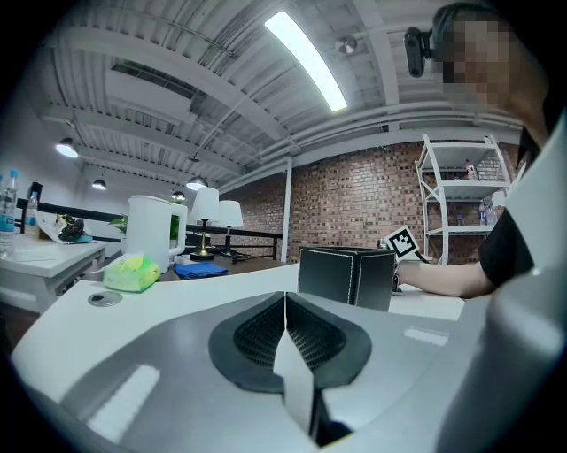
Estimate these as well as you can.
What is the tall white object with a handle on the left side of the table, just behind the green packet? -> A white kettle or pitcher
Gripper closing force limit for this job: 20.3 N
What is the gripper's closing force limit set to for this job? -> The closing force limit is set to 20.3 N.
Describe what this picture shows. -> A fisheye view from a gripper shows a white table with a black box and various items on it, a person on the right, and a room with a brick wall and an exposed white ceiling.
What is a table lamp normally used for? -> It is used to light up a desk or the area around it.
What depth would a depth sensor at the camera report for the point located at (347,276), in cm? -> 11 centimeters
